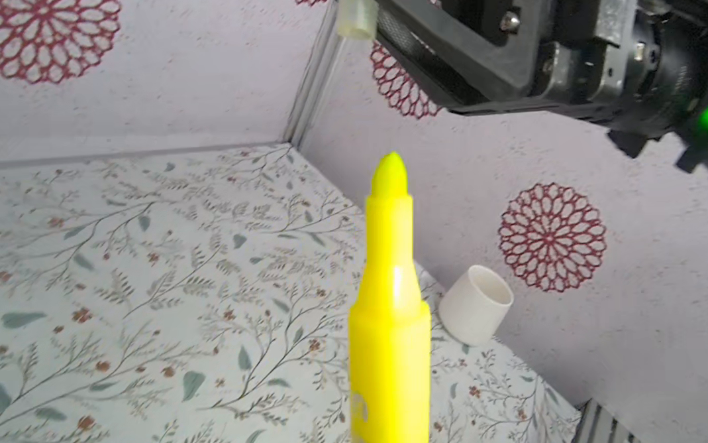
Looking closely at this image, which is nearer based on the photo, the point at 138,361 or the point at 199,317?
the point at 138,361

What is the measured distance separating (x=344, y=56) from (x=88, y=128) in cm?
45.3

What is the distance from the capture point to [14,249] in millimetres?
494

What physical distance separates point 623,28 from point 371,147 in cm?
73.4

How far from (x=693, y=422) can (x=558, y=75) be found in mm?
708

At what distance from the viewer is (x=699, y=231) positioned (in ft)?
1.888

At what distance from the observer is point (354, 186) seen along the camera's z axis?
3.064 ft

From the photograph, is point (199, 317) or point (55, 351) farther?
point (199, 317)

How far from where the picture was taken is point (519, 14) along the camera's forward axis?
172mm

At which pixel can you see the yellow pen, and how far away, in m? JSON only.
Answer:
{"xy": [389, 355], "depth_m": 0.075}

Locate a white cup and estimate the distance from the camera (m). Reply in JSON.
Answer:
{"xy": [473, 314], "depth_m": 0.650}

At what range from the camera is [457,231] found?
2.640ft

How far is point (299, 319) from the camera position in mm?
577

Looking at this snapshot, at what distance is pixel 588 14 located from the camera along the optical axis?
6.41 inches

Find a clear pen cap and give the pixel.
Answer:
(354, 16)

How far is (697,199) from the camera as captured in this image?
571 millimetres

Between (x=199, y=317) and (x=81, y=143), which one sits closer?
(x=199, y=317)

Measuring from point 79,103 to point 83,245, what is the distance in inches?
8.46

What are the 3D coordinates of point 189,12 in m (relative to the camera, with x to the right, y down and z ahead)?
(-0.232, -0.278, 0.672)

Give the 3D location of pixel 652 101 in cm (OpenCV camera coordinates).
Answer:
(15.3, -5.8, 21.6)
